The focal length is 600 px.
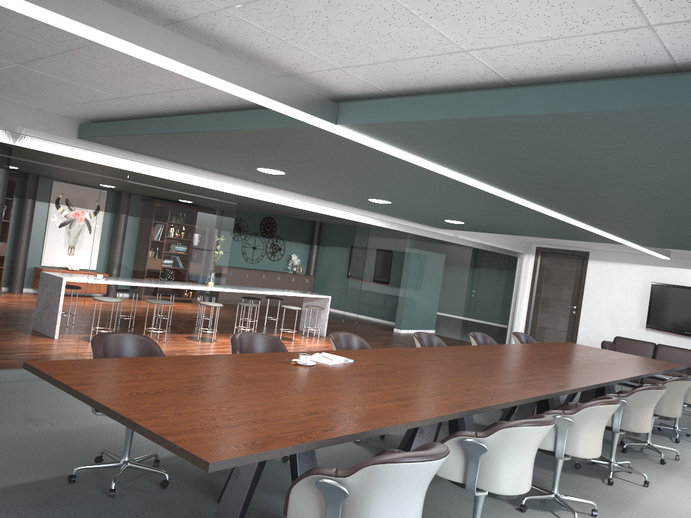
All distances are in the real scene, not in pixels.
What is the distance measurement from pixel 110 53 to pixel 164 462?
2.32 meters

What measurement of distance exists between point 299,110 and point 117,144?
2.65 metres

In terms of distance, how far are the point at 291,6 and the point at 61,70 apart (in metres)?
1.97

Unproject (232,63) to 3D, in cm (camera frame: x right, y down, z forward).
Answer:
(-48, -83, 253)

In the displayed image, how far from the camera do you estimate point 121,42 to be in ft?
7.09

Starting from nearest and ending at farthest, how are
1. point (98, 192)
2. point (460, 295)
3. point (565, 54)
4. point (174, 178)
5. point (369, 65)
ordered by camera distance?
point (565, 54) → point (369, 65) → point (98, 192) → point (174, 178) → point (460, 295)

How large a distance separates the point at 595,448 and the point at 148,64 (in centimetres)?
328

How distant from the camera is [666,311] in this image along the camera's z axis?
10174 millimetres

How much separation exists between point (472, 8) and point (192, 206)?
4.54 m

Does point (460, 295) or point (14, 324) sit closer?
point (14, 324)

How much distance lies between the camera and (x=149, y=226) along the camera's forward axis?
18.5ft

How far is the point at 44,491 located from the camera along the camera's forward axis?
9.81 ft

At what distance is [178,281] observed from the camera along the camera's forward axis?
5949 millimetres

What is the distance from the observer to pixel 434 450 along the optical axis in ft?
6.65

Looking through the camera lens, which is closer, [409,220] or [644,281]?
[409,220]

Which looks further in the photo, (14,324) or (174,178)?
(174,178)

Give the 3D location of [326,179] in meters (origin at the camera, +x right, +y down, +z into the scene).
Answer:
(-0.16, -0.70, 5.24)

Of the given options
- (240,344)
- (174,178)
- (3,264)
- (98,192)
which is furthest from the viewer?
(174,178)

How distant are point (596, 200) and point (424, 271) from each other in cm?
502

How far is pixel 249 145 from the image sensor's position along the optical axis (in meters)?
4.06

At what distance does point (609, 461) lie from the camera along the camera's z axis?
461 cm

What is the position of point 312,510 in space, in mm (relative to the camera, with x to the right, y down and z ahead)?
(-113, 867, 2064)

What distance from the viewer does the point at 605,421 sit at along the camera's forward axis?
3542 mm
